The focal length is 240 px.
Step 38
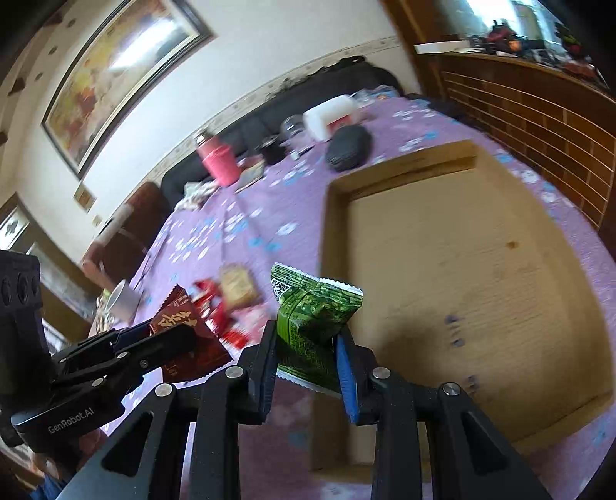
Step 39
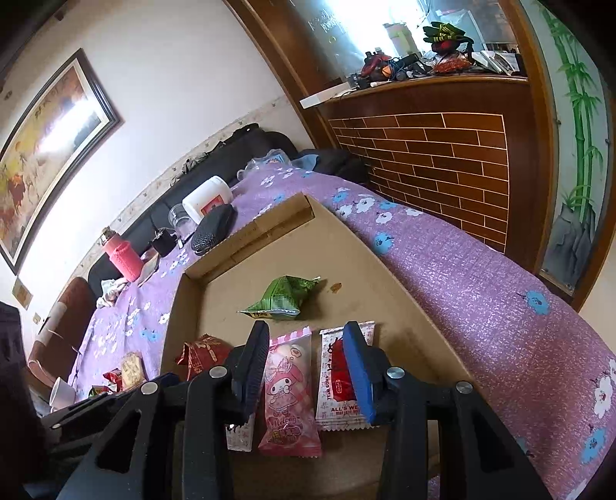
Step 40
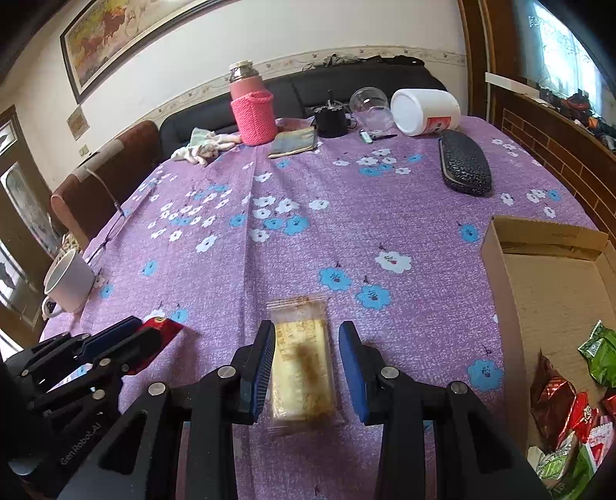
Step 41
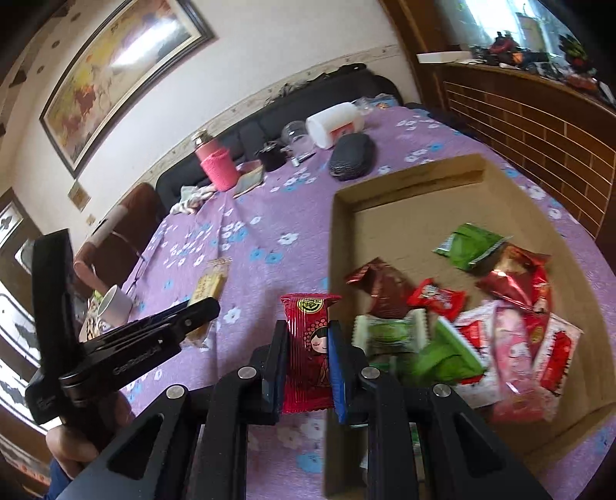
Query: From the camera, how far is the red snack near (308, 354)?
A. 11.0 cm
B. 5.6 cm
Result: A
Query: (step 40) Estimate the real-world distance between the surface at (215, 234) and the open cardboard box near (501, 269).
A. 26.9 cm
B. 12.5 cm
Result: A
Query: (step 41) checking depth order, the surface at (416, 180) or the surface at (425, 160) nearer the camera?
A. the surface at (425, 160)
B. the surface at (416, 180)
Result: B
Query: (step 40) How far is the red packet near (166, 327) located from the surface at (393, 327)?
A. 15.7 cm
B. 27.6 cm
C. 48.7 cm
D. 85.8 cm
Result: A
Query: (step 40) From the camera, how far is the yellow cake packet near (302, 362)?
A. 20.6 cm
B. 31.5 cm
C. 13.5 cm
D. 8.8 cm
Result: C
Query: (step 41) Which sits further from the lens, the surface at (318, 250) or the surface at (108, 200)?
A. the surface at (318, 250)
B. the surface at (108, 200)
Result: B
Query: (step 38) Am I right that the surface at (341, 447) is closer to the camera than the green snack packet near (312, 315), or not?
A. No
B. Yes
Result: A
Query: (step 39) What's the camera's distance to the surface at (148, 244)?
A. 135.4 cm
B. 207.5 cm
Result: A
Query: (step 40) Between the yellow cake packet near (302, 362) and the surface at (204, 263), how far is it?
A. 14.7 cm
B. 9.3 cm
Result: A
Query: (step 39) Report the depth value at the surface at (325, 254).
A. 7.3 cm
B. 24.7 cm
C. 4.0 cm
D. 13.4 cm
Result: B
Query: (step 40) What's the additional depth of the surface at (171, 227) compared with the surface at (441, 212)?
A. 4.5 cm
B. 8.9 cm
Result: B
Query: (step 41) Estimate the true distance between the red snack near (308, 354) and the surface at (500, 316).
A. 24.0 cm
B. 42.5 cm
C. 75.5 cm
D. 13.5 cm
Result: D
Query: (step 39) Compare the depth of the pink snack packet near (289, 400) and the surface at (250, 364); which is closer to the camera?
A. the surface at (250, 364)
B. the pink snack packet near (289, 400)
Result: A
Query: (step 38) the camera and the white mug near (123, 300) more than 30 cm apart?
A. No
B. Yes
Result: B
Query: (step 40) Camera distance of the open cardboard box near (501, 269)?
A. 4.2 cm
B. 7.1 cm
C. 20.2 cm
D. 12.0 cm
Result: D
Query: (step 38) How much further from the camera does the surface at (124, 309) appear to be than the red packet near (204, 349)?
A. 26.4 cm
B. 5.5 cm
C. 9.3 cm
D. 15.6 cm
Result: A
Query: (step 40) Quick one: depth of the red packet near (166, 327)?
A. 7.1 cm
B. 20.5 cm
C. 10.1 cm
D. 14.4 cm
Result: D
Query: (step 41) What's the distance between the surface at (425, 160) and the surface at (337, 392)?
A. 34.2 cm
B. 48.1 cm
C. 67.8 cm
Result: A
